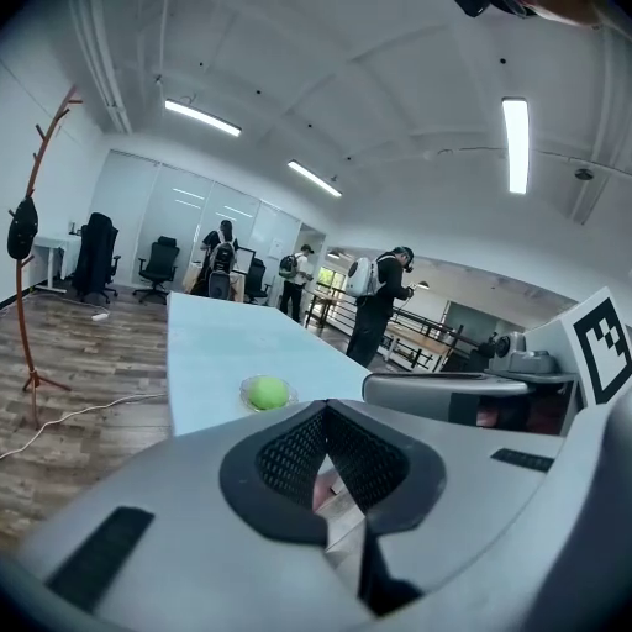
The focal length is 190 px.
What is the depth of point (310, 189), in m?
4.313
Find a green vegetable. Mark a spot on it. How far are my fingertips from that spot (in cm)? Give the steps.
Where the fingertips would meet: at (334, 400), depth ≈ 11.0 cm
Green vegetable: at (267, 394), depth ≈ 43.5 cm
Ahead = object depth - fingertip depth = 43.5 - 11.0 = 32.5 cm
Right of the fingertips ≈ -14.4 cm
Down from the fingertips ≈ 14.7 cm
Straight-line distance = sqrt(ahead^2 + right^2 + down^2) = sqrt(32.5^2 + (-14.4)^2 + 14.7^2) = 38.5 cm
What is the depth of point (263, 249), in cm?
419.0
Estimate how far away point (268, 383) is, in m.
0.461
